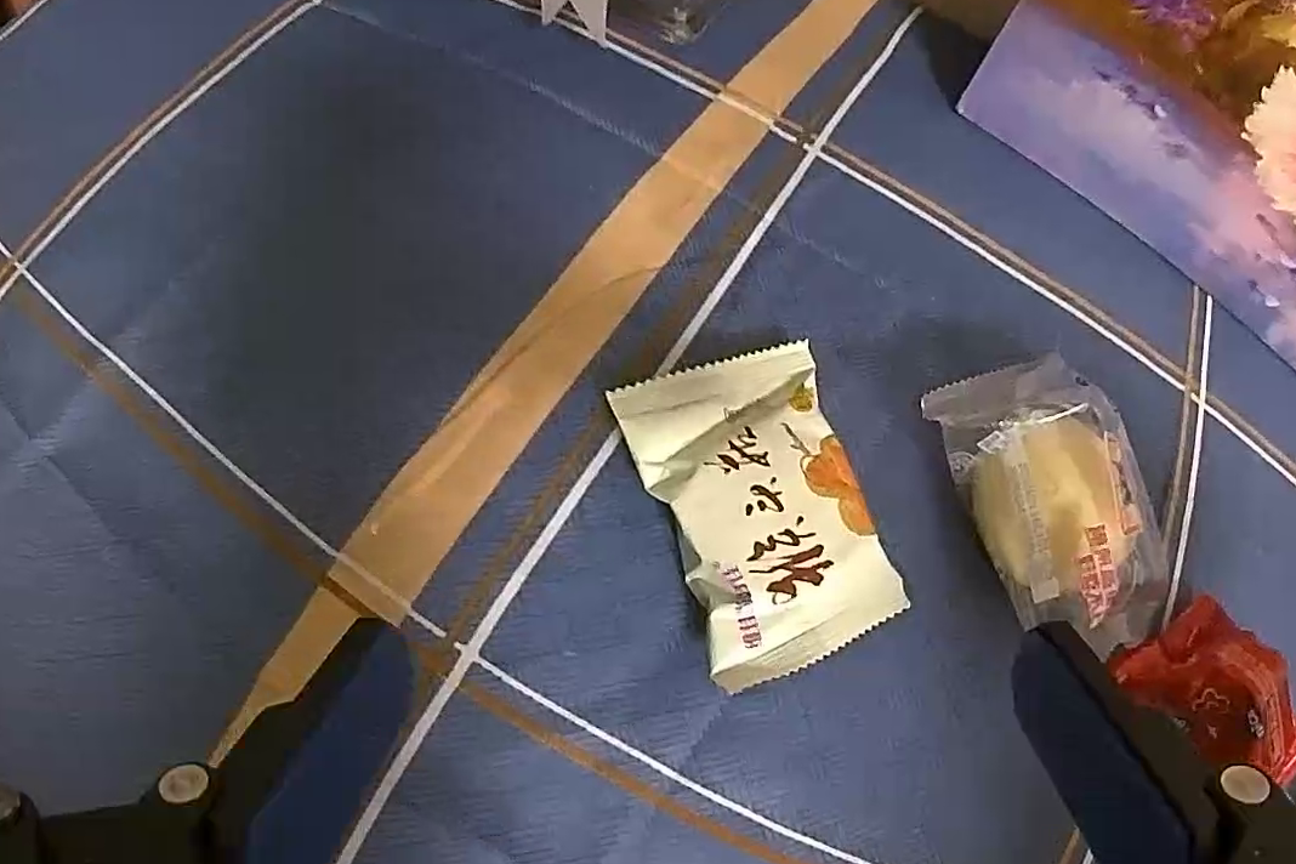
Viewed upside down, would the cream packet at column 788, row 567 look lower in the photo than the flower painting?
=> No
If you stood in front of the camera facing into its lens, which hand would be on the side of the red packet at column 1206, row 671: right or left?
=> Left
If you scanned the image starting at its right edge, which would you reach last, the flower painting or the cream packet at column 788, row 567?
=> The cream packet
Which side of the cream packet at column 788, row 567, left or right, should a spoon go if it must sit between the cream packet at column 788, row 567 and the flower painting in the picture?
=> Right
